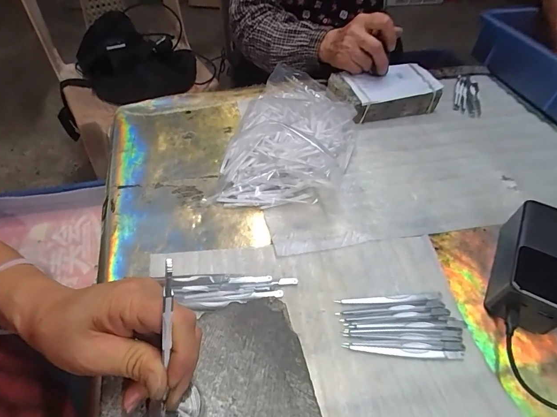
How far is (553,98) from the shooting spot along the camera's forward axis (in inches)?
22.49

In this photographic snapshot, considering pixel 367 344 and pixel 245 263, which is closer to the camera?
pixel 367 344

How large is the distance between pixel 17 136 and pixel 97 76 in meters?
0.838

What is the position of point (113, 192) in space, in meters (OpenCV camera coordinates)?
(-0.218, -0.021, 0.412)

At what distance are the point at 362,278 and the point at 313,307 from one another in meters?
0.066

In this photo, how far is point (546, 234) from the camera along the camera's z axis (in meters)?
0.376

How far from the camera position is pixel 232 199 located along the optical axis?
41.6 cm

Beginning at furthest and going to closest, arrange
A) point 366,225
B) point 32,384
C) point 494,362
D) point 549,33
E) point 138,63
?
point 138,63 → point 549,33 → point 366,225 → point 494,362 → point 32,384

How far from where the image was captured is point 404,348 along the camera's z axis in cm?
31.8

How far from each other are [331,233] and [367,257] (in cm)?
4.8

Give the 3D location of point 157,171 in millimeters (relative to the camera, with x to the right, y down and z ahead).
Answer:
(-171, -52, 444)

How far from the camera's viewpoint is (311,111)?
0.455 m

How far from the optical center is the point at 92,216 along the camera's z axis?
0.738 m

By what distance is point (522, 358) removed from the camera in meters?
0.329

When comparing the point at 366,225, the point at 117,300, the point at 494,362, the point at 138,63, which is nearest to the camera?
the point at 117,300

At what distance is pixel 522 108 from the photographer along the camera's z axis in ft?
1.983

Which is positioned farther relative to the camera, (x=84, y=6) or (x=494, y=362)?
(x=84, y=6)

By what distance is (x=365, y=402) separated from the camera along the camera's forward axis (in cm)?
28.5

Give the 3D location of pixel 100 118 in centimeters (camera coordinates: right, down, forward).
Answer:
(-43.8, -22.1, 76.3)

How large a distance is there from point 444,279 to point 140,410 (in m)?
0.321

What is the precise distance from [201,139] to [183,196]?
11.7cm

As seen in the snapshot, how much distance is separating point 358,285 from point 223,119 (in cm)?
33.9

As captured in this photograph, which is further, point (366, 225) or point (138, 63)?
point (138, 63)
